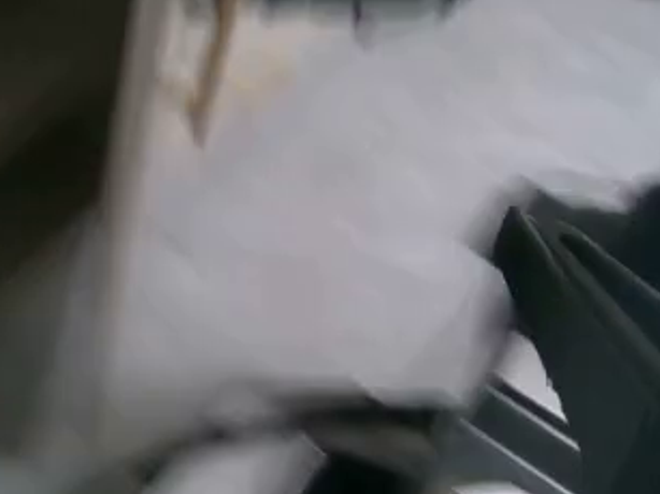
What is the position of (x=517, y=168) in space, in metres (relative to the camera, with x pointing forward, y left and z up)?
(1.602, -0.387, 0.166)

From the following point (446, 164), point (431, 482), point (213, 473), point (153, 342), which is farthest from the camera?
point (446, 164)

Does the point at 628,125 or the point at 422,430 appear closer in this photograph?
the point at 422,430

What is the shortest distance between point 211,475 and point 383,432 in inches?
7.83

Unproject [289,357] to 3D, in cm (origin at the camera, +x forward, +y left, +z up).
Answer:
(105.5, 6.3, -16.5)

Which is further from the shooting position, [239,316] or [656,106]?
[656,106]

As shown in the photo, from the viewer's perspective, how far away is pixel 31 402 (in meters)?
0.839

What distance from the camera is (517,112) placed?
5.645 ft

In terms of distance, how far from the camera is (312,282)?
1159mm

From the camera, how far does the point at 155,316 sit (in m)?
0.987

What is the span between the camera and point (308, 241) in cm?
120.2

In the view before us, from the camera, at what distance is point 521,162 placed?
1.620 metres

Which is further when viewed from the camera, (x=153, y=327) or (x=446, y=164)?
(x=446, y=164)

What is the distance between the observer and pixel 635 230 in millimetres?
626

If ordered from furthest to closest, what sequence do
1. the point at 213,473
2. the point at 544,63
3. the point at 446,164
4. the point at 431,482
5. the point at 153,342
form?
the point at 544,63 > the point at 446,164 > the point at 153,342 > the point at 213,473 > the point at 431,482

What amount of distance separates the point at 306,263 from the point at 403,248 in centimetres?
21.1

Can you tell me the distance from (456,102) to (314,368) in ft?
2.687

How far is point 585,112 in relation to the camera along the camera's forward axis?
1.860 meters

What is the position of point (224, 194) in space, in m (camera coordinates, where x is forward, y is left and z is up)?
(1.172, 0.177, 0.089)

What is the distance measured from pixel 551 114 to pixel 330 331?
3.121 feet

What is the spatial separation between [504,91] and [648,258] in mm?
1205

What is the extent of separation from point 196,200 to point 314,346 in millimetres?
303

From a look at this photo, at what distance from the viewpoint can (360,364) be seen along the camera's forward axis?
1.111 meters
